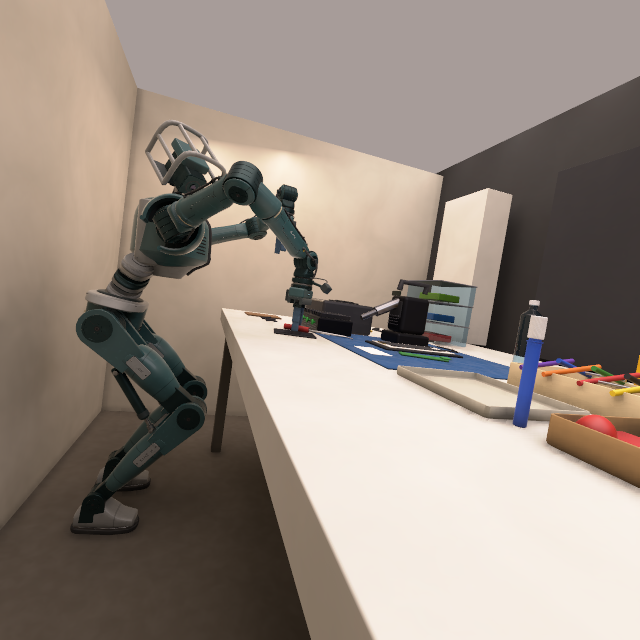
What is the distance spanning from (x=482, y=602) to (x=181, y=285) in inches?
90.08

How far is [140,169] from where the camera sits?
2.093 meters

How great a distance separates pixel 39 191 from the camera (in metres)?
1.094

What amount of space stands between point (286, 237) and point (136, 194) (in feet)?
5.110

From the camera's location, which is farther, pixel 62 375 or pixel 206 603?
pixel 62 375

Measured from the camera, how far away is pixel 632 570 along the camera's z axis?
0.654ft

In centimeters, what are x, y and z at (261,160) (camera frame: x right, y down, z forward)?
(-37.3, -101.8, 228.6)

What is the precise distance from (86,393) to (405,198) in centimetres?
234.1

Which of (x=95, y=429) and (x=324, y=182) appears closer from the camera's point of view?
(x=95, y=429)

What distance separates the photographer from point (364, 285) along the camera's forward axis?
8.470 feet

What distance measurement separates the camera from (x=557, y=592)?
0.570 ft

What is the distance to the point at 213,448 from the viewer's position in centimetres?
183.8

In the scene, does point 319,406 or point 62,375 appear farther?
point 62,375

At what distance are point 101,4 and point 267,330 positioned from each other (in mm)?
1448

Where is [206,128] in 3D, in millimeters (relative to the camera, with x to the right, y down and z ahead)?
(-689, -1162, 2174)

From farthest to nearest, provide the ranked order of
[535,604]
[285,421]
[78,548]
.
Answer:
[78,548]
[285,421]
[535,604]

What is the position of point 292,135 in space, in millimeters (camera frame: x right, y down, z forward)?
(-179, -1198, 2327)

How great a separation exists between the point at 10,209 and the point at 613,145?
2198mm

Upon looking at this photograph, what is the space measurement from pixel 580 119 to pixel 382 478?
2.129 meters

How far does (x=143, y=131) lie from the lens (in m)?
2.078

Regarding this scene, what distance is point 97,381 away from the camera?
2.001 m

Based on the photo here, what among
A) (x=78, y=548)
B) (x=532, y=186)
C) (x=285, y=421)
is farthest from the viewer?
(x=532, y=186)

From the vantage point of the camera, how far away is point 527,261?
1871 mm
